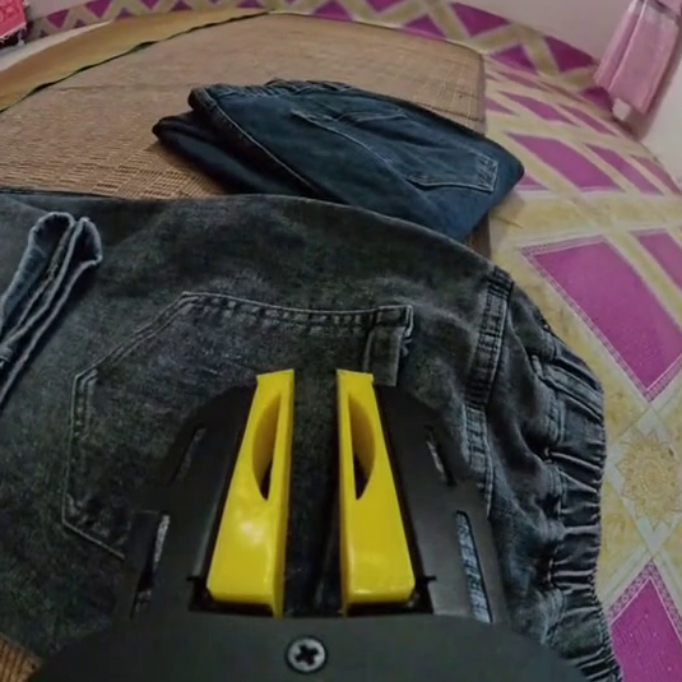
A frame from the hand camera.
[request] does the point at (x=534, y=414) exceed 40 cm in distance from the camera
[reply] nope
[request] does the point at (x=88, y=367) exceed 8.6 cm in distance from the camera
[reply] yep
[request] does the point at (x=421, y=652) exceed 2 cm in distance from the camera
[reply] yep
